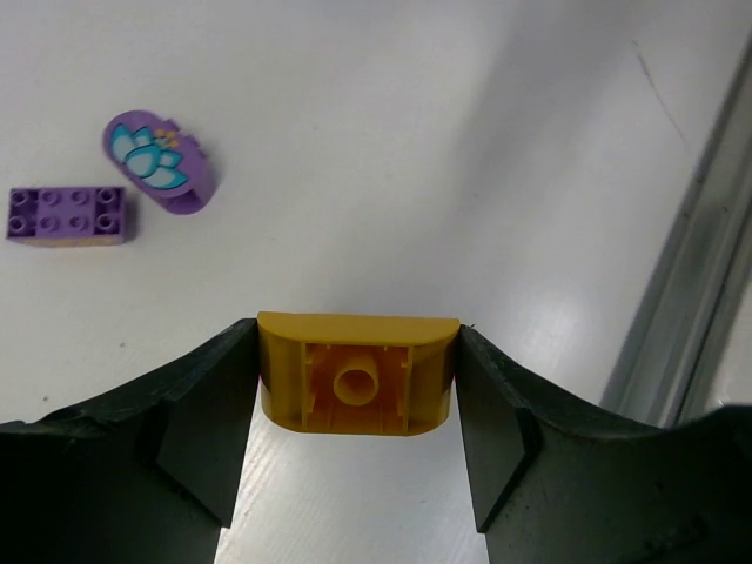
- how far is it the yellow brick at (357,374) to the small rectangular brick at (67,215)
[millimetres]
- About 228 mm.
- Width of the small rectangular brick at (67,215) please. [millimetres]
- About 34 mm.
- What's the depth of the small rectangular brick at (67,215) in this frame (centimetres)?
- About 26.5 cm.
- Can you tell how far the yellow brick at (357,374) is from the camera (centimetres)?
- About 13.3 cm.
